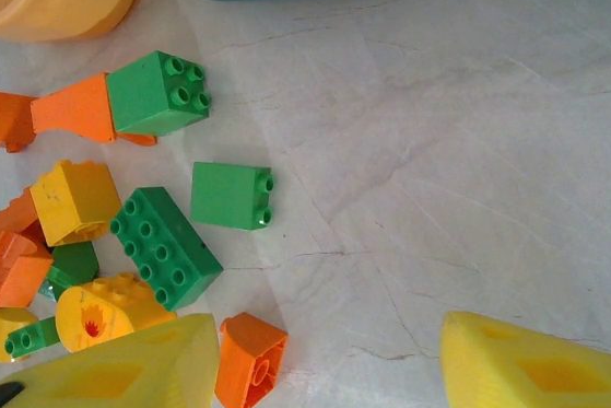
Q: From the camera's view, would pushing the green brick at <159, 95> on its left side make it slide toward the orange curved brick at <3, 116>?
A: no
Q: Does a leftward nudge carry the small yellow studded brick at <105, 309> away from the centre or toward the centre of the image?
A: away from the centre
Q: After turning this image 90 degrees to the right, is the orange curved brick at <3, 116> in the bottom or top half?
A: top
